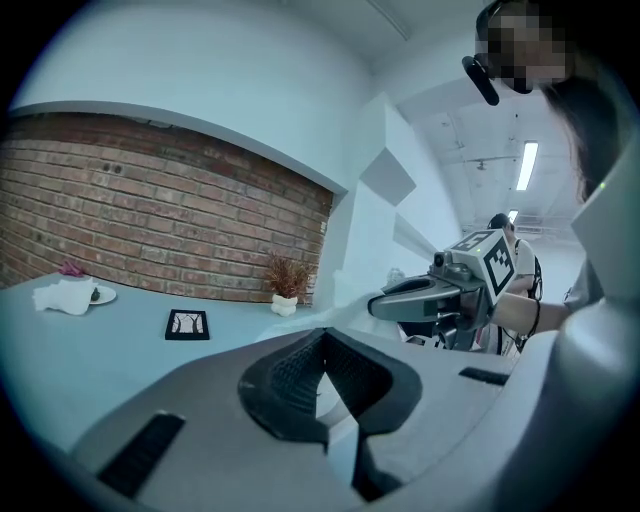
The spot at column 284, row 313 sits five hundred ninety-two millimetres from the camera.
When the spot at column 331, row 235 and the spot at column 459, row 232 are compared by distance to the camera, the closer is the spot at column 331, row 235.
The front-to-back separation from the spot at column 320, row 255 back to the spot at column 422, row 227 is five hundred twenty-seven millimetres.
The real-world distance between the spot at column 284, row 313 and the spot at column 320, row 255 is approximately three hundred ninety-nine millimetres.
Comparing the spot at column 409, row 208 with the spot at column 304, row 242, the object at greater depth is the spot at column 409, row 208.
